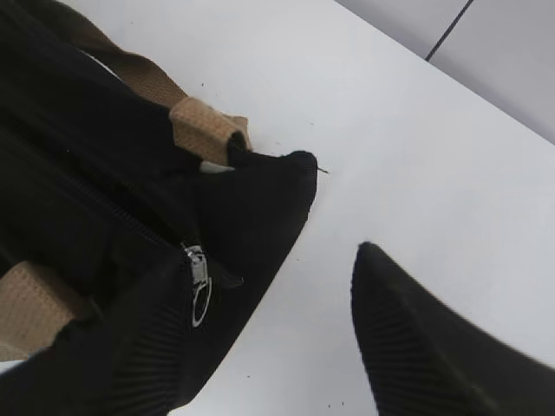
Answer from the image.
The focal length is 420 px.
camera to the spot at (x=430, y=255) distance pls
(a) 20.7 cm (b) 57.9 cm (c) 12.4 cm (d) 34.6 cm
(d) 34.6 cm
Tell me which of the spot at (x=369, y=59) and the spot at (x=6, y=288) is more distant from the lens.
(a) the spot at (x=369, y=59) (b) the spot at (x=6, y=288)
(a) the spot at (x=369, y=59)
Say which is more distant from the camera: the spot at (x=404, y=20) or the spot at (x=45, y=268).
(a) the spot at (x=45, y=268) (b) the spot at (x=404, y=20)
(b) the spot at (x=404, y=20)
how far is the spot at (x=430, y=255) from the spot at (x=6, y=288) in real life
(a) 97.5 cm (b) 177.3 cm (c) 29.4 cm (d) 53.6 cm
(c) 29.4 cm
Distance of the spot at (x=405, y=399) from the lens?
(a) 8.3 cm (b) 3.2 cm (c) 5.1 cm
(a) 8.3 cm
